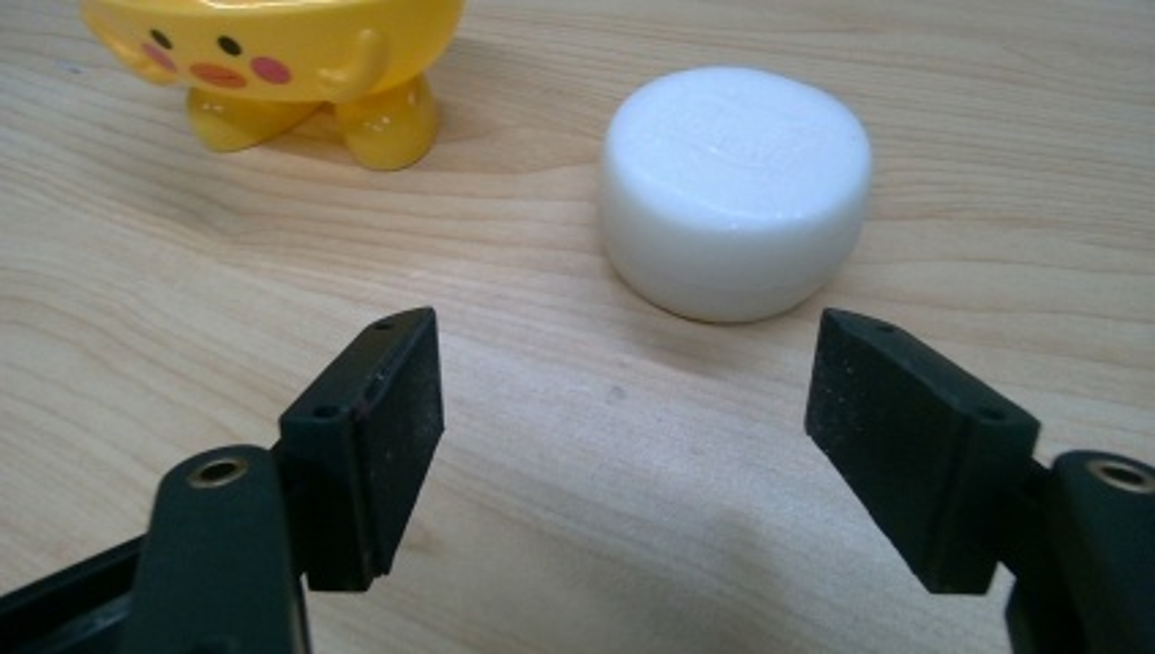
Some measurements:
Find the true width of the white soap bar seen at 736,156.
1. 10 cm
2. 6 cm
Answer: 2
